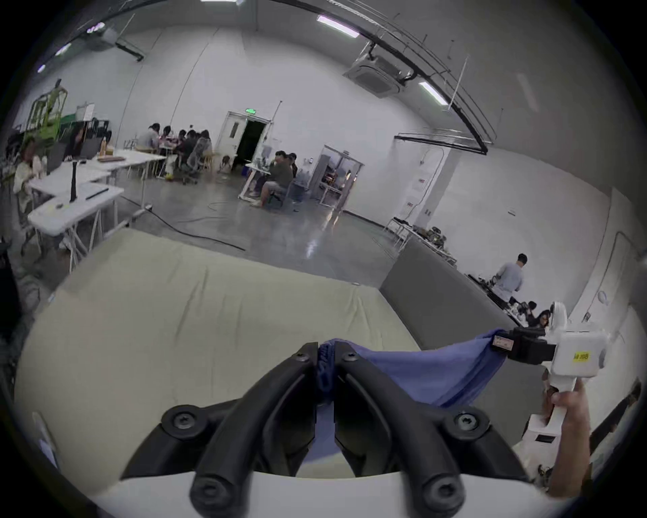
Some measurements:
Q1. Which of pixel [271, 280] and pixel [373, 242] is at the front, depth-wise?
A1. pixel [271, 280]

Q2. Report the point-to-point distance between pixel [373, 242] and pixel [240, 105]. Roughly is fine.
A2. 6.13 m

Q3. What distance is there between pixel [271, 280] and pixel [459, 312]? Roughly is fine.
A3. 1.08 m

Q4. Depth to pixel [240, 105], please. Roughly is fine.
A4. 4.50 m

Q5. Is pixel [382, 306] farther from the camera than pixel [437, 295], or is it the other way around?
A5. pixel [382, 306]

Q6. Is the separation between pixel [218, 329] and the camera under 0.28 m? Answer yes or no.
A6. no

